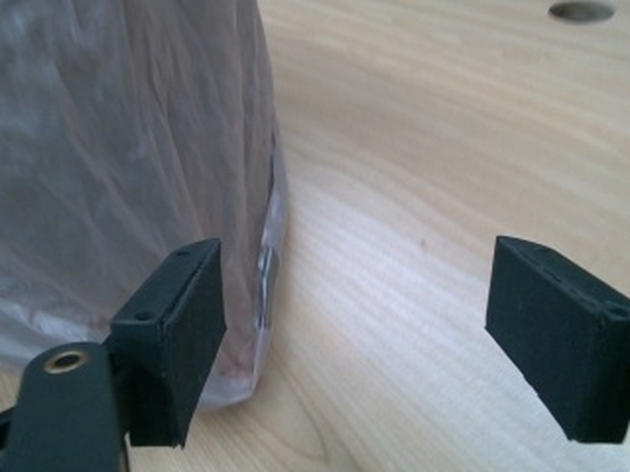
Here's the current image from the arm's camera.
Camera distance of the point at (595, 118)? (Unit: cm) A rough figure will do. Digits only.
26
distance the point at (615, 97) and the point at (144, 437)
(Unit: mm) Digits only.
329
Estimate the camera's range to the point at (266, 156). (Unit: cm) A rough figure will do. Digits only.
24
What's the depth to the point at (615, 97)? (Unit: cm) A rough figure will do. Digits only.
28
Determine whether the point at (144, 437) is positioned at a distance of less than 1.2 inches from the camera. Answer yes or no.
No.
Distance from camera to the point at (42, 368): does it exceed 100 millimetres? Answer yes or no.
No.
